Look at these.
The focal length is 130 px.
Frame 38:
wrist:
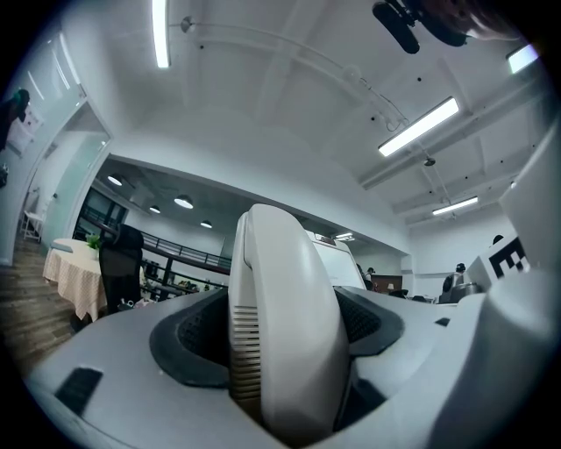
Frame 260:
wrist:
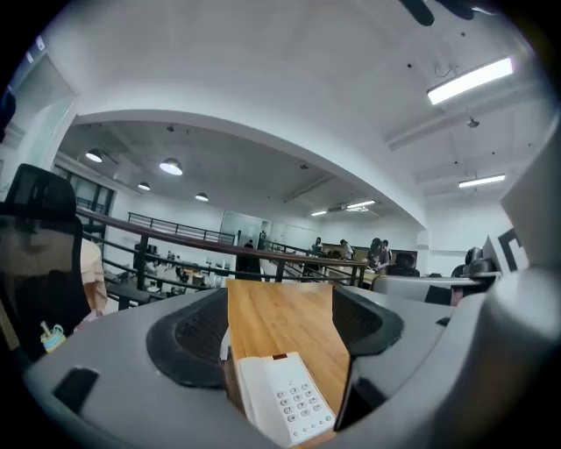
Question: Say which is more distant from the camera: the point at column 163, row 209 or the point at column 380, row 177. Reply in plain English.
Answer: I'd go with the point at column 163, row 209.

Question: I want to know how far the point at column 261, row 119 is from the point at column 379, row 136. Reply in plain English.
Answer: 2.44 m

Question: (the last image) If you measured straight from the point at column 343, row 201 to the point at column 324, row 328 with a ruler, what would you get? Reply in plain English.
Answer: It comes to 5.82 m.

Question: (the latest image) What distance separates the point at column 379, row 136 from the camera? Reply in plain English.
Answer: I'd say 2.03 m.

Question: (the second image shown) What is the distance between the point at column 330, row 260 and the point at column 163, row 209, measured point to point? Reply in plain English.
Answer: They're about 7.00 m apart.

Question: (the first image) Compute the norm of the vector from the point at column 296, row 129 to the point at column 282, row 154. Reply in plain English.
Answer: About 0.63 m.

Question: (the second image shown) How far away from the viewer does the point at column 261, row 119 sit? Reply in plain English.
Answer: Estimated at 1.20 m.

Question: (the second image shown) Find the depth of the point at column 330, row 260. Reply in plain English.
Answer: About 1.43 m from the camera.

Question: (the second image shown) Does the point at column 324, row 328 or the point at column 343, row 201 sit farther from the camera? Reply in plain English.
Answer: My answer is the point at column 343, row 201.

